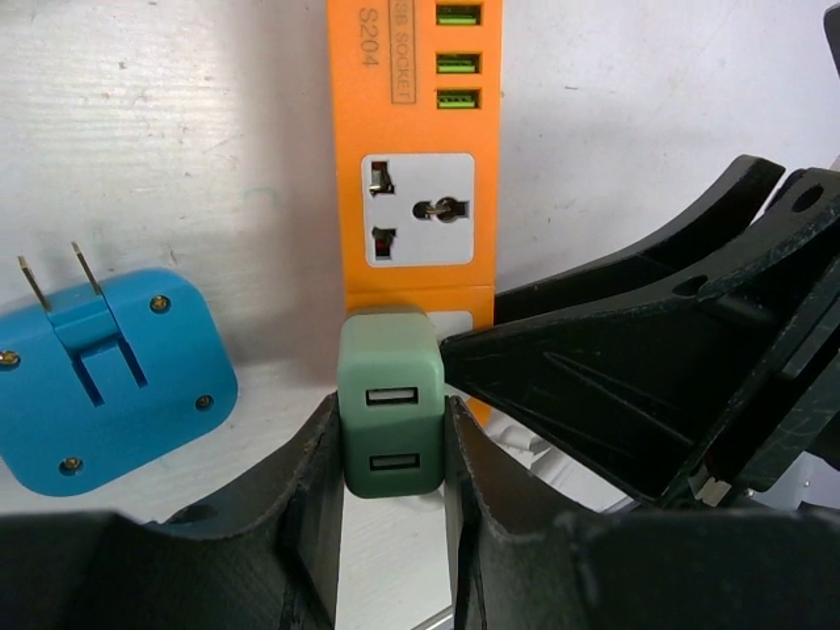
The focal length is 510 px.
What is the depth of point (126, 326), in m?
0.150
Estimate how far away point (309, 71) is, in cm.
18.0
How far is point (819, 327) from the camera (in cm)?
12.2
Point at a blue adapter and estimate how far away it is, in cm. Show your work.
Position in the image: (105, 374)
Edges: (93, 283), (128, 471)
Size in pixels = √((128 − 93)² + (471 − 283)²) = 191 px
Actual size ≈ 5.9 cm
Distance = focal length × actual size ÷ size in pixels = 510 × 5.9 ÷ 191 = 15.8 cm
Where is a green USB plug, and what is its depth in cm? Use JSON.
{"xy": [390, 400], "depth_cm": 12.4}
